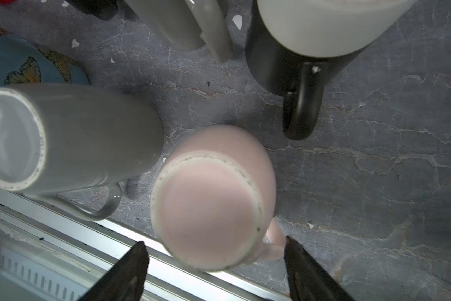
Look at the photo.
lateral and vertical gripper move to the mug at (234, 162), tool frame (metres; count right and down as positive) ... (0.009, -0.048)
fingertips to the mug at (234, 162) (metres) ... 0.049
